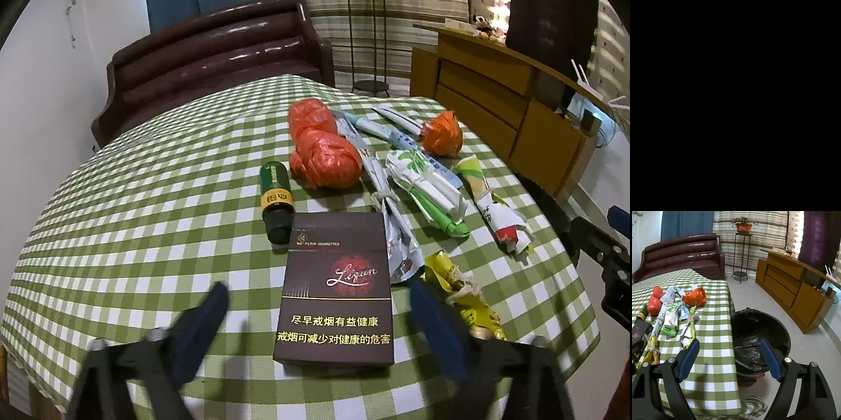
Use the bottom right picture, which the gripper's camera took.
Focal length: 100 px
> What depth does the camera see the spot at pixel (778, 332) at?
around 13.1 inches
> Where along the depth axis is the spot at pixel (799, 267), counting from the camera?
around 31.9 inches
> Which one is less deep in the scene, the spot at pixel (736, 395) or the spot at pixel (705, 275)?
the spot at pixel (736, 395)
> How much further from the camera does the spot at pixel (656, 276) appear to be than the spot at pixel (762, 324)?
around 4.1 inches
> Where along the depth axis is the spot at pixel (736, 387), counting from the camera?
around 4.5 inches
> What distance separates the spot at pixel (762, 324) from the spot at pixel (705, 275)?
around 61.5 inches
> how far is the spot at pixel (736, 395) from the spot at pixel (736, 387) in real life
around 0.6 inches
